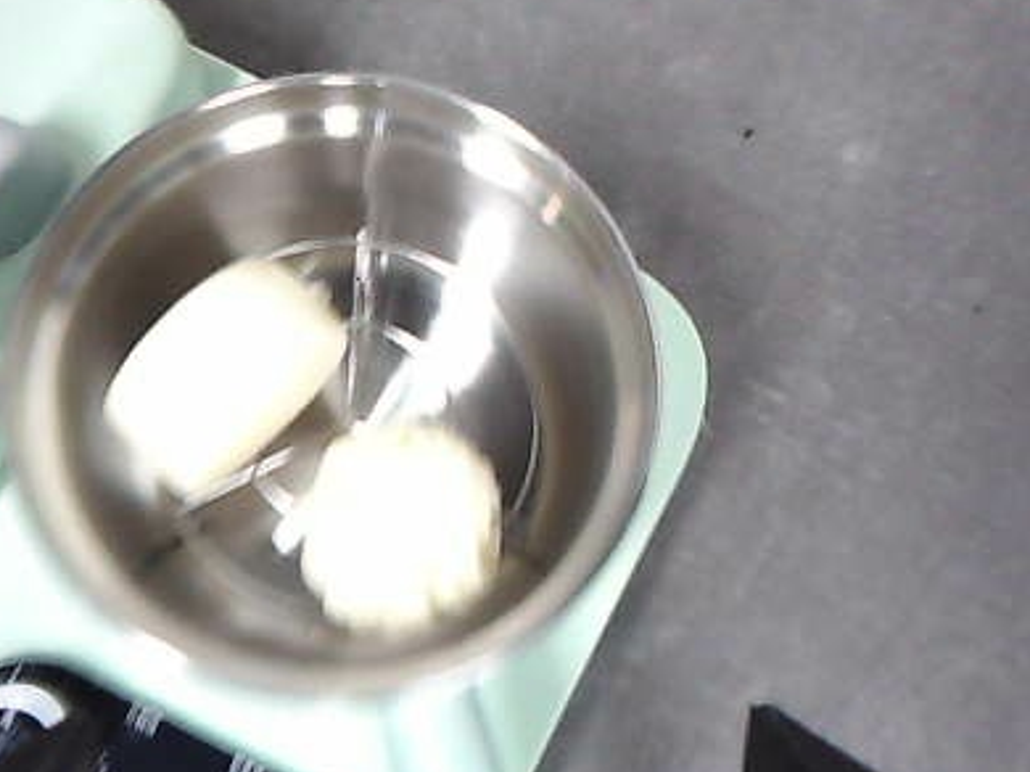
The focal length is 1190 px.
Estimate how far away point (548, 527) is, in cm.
29.8
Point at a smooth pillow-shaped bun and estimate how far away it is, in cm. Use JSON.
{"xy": [225, 376], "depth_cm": 29.1}
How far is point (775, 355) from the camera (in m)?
0.426
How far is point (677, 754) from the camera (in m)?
0.403
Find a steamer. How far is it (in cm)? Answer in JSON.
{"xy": [336, 376], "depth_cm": 31.4}
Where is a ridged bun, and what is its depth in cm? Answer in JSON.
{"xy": [400, 527], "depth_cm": 29.5}
